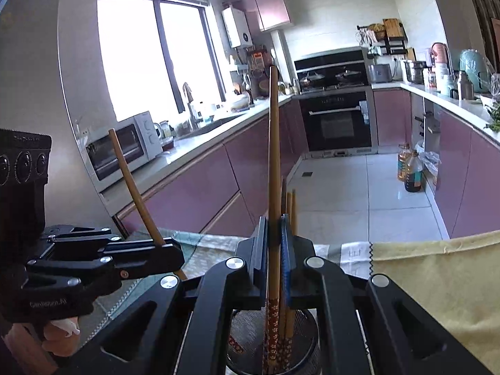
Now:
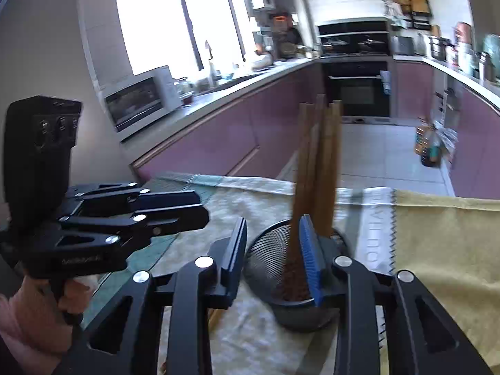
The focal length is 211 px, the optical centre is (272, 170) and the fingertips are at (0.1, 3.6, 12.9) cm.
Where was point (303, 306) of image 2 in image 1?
out of view
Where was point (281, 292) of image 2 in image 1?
[259, 369]
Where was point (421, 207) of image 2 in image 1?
[399, 259]
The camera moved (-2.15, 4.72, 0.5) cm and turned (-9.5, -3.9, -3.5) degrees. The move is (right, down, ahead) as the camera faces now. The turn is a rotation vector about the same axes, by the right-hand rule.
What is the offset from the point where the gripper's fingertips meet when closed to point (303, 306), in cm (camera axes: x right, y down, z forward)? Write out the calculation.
Same point in image 1: out of view, so can't triangulate
Estimated depth: about 12.3 cm
Right of the camera: about 2.1 cm
Down from the camera: about 9.3 cm
From the fingertips = (right, down, depth) - fingertips = (2.1, 9.3, 12.3) - (0.1, 3.6, 12.9) = (2.0, 5.7, -0.6) cm
Between the fingers? no
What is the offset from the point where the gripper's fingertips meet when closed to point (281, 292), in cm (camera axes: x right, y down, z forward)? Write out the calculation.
Same point in image 1: (259, 369)
Lens distortion: too large to triangulate
Estimated depth: about 18.0 cm
Right of the camera: about 0.9 cm
Down from the camera: about 11.8 cm
From the fingertips = (right, down, depth) - fingertips = (0.9, 11.8, 18.0) - (0.1, 3.6, 12.9) = (0.8, 8.2, 5.1) cm
Between the fingers? no
